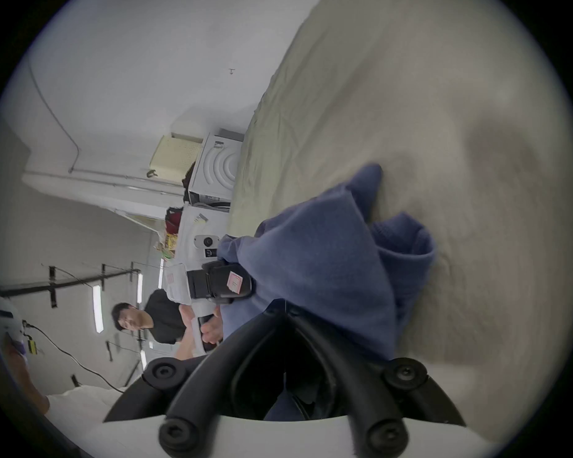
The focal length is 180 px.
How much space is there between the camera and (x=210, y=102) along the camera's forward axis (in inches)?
41.38

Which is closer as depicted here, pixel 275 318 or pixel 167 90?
pixel 275 318

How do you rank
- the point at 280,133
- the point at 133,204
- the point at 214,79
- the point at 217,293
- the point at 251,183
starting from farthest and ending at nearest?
the point at 133,204 → the point at 214,79 → the point at 251,183 → the point at 280,133 → the point at 217,293

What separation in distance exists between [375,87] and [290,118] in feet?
0.693

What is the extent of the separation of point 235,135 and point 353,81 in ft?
5.338

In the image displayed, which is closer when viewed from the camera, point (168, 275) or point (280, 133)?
point (168, 275)

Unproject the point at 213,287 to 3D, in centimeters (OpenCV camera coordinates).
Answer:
(-9.2, 7.5, 20.1)

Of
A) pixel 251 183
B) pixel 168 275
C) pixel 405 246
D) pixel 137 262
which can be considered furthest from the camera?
pixel 137 262

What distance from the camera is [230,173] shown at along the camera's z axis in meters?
1.299

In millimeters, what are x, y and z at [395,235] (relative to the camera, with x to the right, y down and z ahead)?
(61, 4, 86)

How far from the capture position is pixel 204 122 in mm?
1272

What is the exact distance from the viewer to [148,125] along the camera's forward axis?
1183 millimetres

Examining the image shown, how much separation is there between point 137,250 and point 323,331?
6.153 meters

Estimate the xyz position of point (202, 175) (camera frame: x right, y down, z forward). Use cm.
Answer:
(-64.2, -40.9, 119.9)

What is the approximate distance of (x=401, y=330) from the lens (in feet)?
0.245

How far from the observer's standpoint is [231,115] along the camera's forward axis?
1205mm

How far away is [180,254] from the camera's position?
1.068 metres

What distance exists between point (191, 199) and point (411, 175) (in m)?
1.437

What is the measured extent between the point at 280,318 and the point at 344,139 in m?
0.151

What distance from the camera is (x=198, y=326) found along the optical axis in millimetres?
237

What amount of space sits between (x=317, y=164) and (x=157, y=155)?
5.718 feet

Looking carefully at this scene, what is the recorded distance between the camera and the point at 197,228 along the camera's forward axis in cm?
113.5

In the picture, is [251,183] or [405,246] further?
[251,183]
